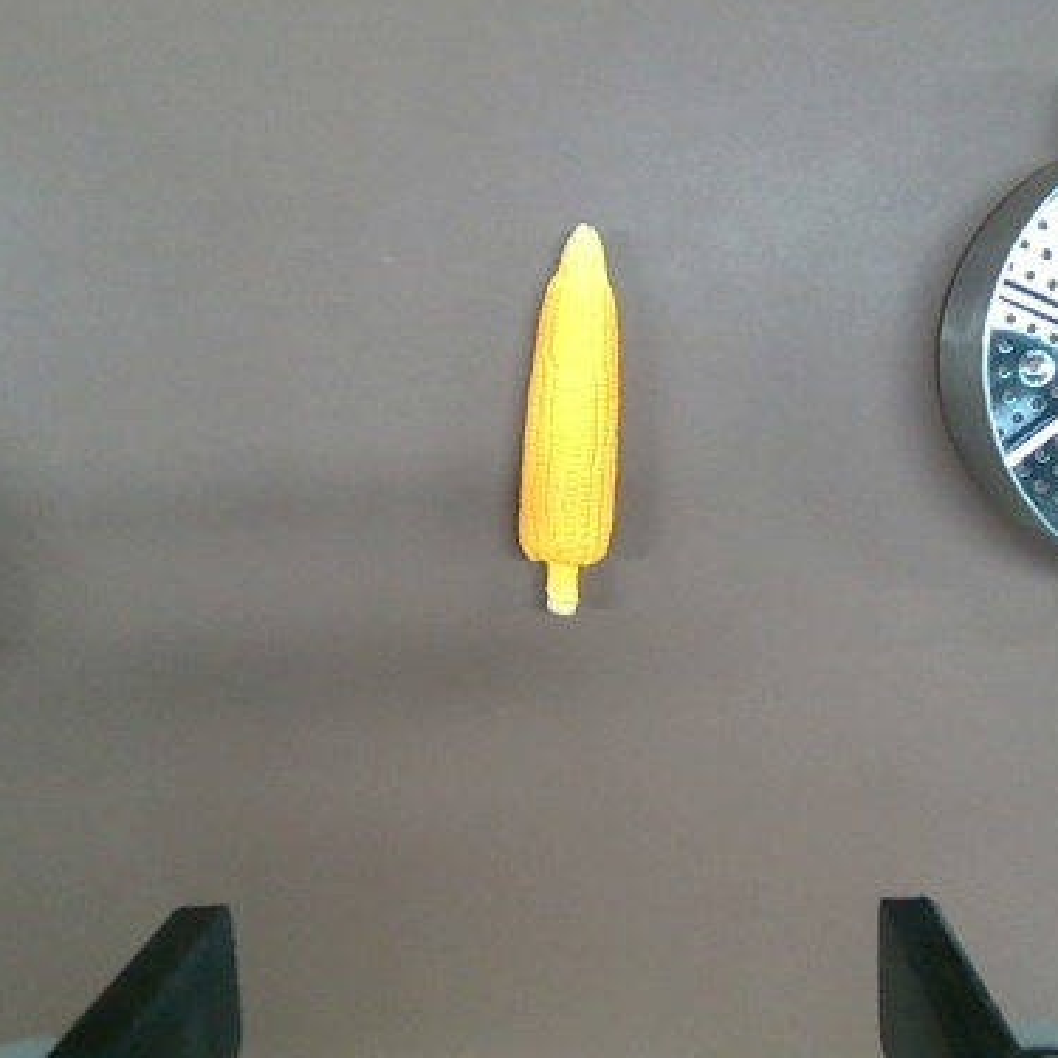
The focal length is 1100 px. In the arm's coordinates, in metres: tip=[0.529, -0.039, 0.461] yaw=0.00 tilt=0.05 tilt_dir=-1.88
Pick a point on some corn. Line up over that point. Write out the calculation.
Corn: pixel (574, 402)
Going straight down, the gripper lands at: (618, 493)
Gap right in the image: about -0.022 m
Gap up in the image: about 0.054 m
Image right, in the arm's axes = (cos(yaw), sin(yaw)) = (cos(0.00), sin(0.00)) = (1.000, 0.000)
Image up, in the arm's axes = (-sin(yaw), cos(yaw)) = (0.000, 1.000)
Move = gap right * image right + gap up * image up = -0.022 * (1.000, 0.000) + 0.054 * (0.000, 1.000) = (-0.022, 0.054) m
Target = tip + move = (0.529, -0.039) + (-0.022, 0.054) = (0.507, 0.015) m
Distance to move = sqrt((-0.022)^2 + 0.054^2) = 0.058 m
Lined up to begin with (within 0.02 m)? 0.058 >= 0.02, so no
